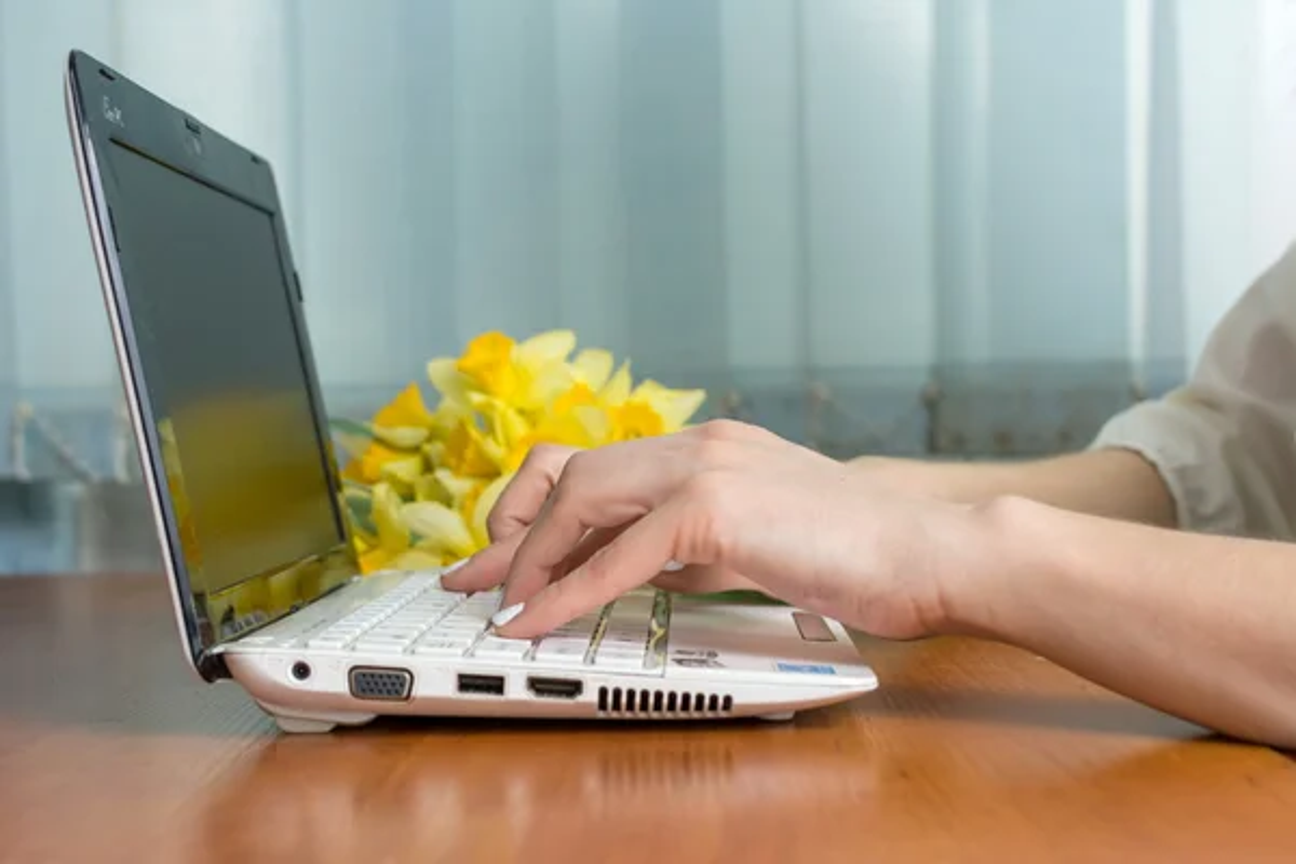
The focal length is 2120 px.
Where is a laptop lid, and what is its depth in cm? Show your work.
Position in the image: (210, 359)
Edges: (98, 61), (275, 618)
Size in pixels = √((275 − 98)² + (618 − 61)²) = 584 px
Real size ≈ 16.0 cm
Depth = focal length × real size ÷ size in pixels = 2120 × 16.0 ÷ 584 = 58.1 cm
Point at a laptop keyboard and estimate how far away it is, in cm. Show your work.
Position in the image: (471, 633)
Edges: (316, 633), (662, 638)
Size in pixels = √((662 − 316)² + (638 − 633)²) = 346 px
Real size ≈ 9.1 cm
Depth = focal length × real size ÷ size in pixels = 2120 × 9.1 ÷ 346 = 55.8 cm
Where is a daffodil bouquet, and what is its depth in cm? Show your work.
Position in the image: (484, 439)
Edges: (346, 508), (700, 392)
Size in pixels = √((700 − 346)² + (508 − 392)²) = 373 px
Real size ≈ 12.6 cm
Depth = focal length × real size ÷ size in pixels = 2120 × 12.6 ÷ 373 = 71.6 cm
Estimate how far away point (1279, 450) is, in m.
0.82
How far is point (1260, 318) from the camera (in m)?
0.83
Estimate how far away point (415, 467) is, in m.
0.73
